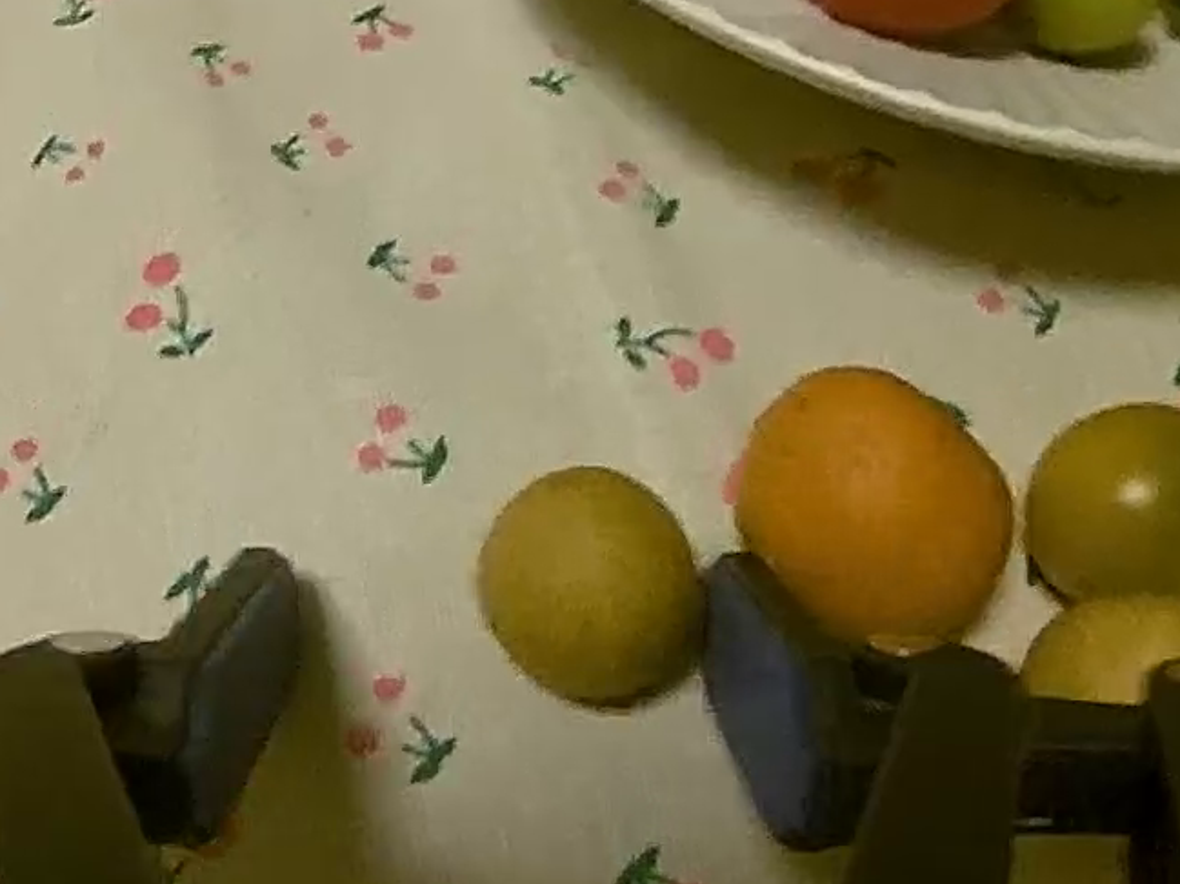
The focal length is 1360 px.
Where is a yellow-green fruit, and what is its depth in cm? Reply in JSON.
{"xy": [588, 584], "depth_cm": 14.8}
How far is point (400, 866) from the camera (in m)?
0.145
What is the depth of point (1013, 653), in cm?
16.5
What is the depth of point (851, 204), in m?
0.217
